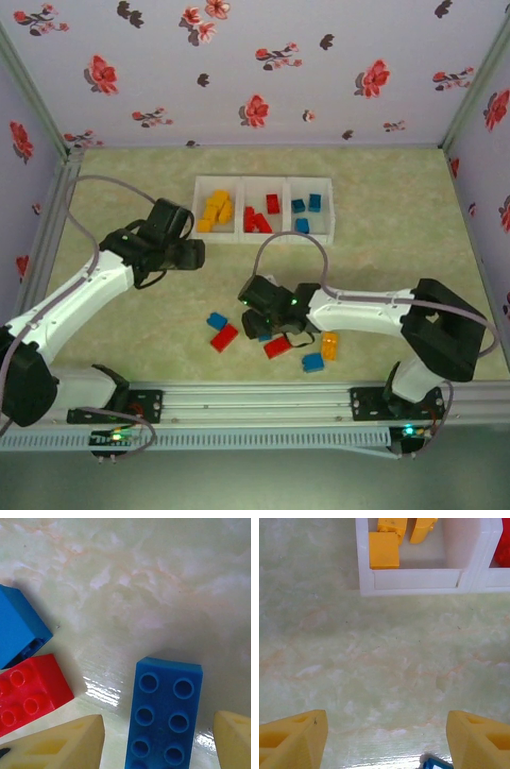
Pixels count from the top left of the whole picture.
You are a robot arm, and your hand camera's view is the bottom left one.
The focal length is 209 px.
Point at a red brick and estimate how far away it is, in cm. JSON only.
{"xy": [22, 699], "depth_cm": 11.2}
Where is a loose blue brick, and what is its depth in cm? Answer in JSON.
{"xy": [166, 699], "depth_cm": 9.9}
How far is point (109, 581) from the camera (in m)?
0.120
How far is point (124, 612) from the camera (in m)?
0.119
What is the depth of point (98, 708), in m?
0.126
